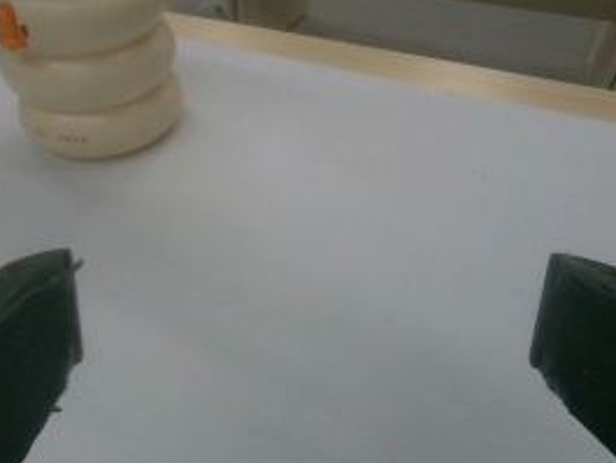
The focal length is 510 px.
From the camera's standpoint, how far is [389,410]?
0.615 feet

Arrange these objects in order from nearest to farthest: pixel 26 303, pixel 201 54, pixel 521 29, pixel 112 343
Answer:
pixel 26 303 < pixel 112 343 < pixel 201 54 < pixel 521 29

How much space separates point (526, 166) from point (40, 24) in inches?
10.75

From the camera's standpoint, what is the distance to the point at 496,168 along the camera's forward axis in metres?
0.30

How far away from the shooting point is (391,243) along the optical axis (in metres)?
0.25

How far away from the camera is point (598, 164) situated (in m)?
0.31

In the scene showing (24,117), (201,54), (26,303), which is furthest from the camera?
(201,54)

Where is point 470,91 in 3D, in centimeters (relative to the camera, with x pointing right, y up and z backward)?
(13.2, 11.4, -43.0)

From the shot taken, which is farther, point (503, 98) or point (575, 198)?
point (503, 98)

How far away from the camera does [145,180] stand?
28.6 cm

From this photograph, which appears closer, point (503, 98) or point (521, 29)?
point (503, 98)

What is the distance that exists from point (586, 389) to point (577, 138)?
0.28 metres

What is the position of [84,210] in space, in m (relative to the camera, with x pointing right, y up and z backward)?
(-0.122, 0.011, -0.265)

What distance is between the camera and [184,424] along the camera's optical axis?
0.590ft

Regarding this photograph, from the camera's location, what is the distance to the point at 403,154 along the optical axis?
312 mm

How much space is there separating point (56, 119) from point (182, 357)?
16.6 cm

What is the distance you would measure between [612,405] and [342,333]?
137 mm

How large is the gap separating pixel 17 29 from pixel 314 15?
2.33 metres

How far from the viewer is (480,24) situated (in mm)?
2315

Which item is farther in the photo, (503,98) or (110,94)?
(503,98)

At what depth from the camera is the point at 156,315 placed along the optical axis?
216 mm

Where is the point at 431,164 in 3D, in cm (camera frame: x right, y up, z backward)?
(7.1, 3.9, -30.5)

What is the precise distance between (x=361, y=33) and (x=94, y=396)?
7.466 ft
